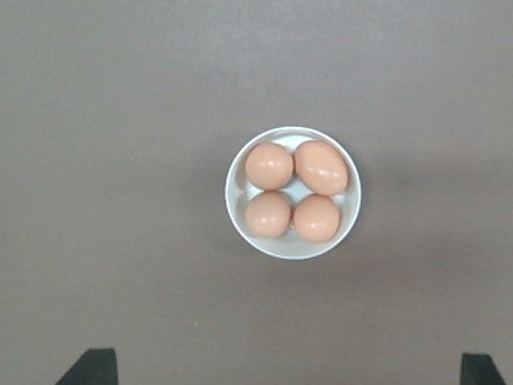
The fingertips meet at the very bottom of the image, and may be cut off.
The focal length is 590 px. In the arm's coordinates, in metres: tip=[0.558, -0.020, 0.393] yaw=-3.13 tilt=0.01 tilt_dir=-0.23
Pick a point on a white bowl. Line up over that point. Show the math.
White bowl: at (287, 246)
Where the gripper would land: (319, 177)
Offset right in the image ≈ -0.030 m
Offset up in the image ≈ -0.062 m
Image right, in the arm's axes = (cos(yaw), sin(yaw)) = (cos(-3.13), sin(-3.13)) = (-1.000, -0.012)
Image up, in the arm's axes = (-sin(yaw), cos(yaw)) = (0.012, -1.000)
Move = offset right × image right + offset up × image up = -0.030 × (-1.000, -0.012) + (-0.062) × (0.012, -1.000) = (0.029, 0.062) m
New position = tip + move = (0.558, -0.020) + (0.029, 0.062) = (0.587, 0.042) m
Length of the move = √(0.029² + 0.062²) = 0.068 m
Already lined up (within 0.02 m)? 0.068 ≥ 0.02, so no
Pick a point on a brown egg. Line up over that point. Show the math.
Brown egg: at (320, 168)
Where the gripper would land: (319, 177)
Offset right in the image ≈ 0.001 m
Offset up in the image ≈ 0.009 m
Image right, in the arm's axes = (cos(yaw), sin(yaw)) = (cos(-3.13), sin(-3.13)) = (-1.000, -0.012)
Image up, in the arm's axes = (-sin(yaw), cos(yaw)) = (0.012, -1.000)
Move = offset right × image right + offset up × image up = 0.001 × (-1.000, -0.012) + 0.009 × (0.012, -1.000) = (-0.001, -0.009) m
New position = tip + move = (0.558, -0.020) + (-0.001, -0.009) = (0.557, -0.029) m
Length of the move = √((-0.001)² + (-0.009)²) = 0.009 m
Already lined up (within 0.02 m)? 0.009 < 0.02, so yes
